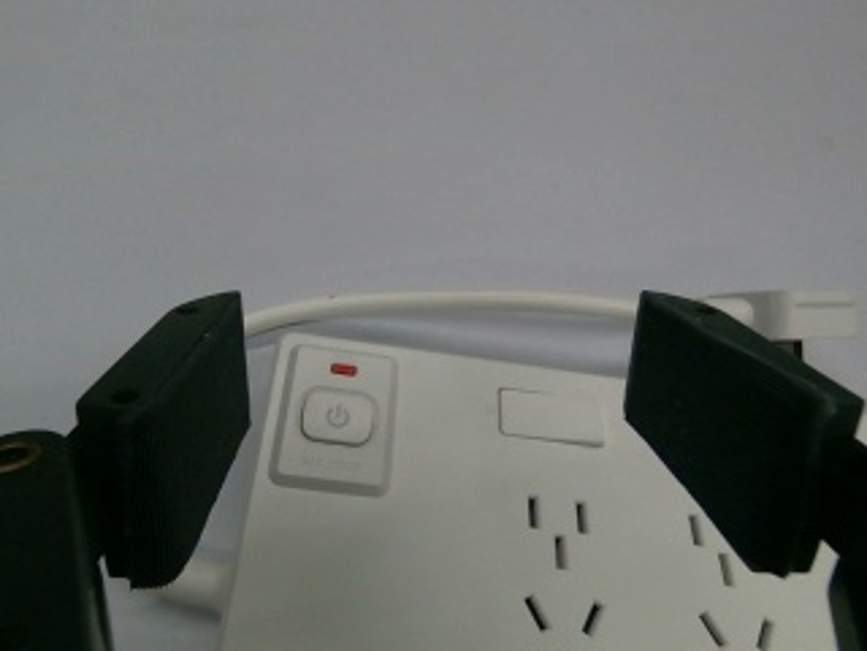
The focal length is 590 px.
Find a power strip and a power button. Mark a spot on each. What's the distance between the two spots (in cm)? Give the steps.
Power strip: at (475, 522), depth ~ 14.4 cm
Power button: at (340, 413), depth ~ 15.1 cm
Gap across the image ~ 4.3 cm
Depth gap = 15.1 - 14.4 = 0.7 cm
Distance = sqrt(gap across the image**2 + depth gap**2) = sqrt(4.3**2 + 0.7**2) = 4.4 cm
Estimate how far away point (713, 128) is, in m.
0.286
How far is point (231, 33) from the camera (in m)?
0.262
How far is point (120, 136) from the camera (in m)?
0.222
